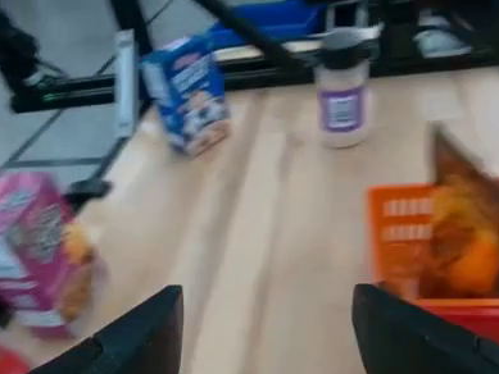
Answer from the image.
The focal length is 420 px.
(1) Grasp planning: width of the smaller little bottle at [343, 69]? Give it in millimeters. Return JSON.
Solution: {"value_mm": 49}
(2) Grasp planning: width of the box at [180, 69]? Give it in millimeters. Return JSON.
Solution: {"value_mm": 80}
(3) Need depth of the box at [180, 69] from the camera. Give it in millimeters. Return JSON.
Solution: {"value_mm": 447}
